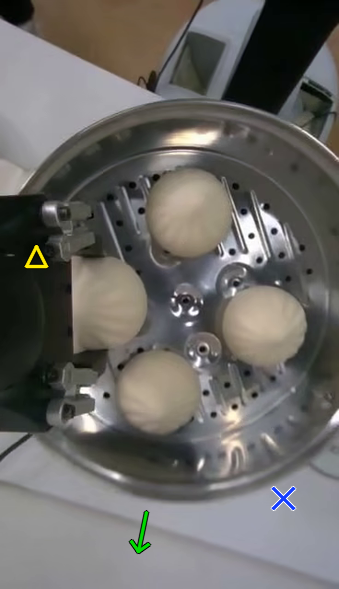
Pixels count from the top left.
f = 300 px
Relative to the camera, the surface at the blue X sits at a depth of 48 cm.
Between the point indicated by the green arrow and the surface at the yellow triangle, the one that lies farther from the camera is the point indicated by the green arrow.
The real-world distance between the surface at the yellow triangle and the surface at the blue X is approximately 54 cm.
